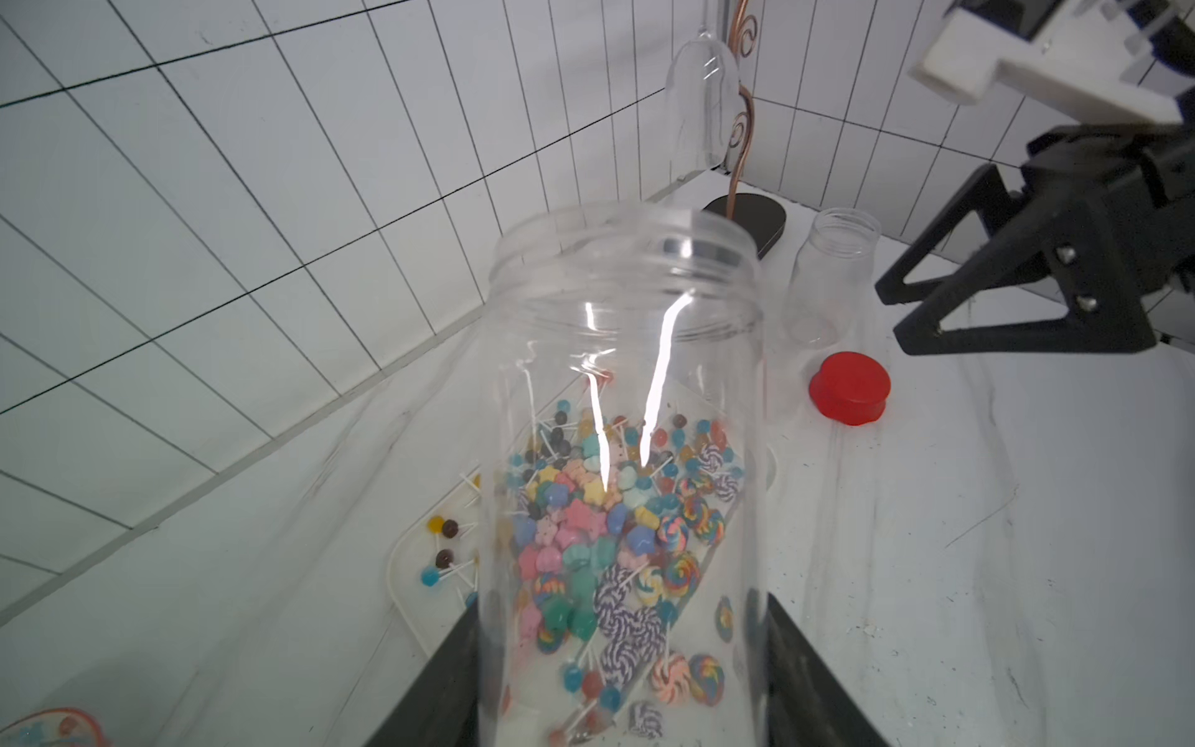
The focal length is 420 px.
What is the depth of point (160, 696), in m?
0.31
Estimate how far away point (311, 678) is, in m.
0.31
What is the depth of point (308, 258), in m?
0.42
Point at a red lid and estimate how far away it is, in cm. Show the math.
Position in the image: (852, 385)
Edge pixels: (838, 420), (862, 355)
Size in the image = √((862 − 838)² + (420 − 355)²) = 69 px
Real size ≈ 6.7 cm
Distance = focal length × real size ÷ size in the image = 420 × 6.7 ÷ 69 = 40.8 cm
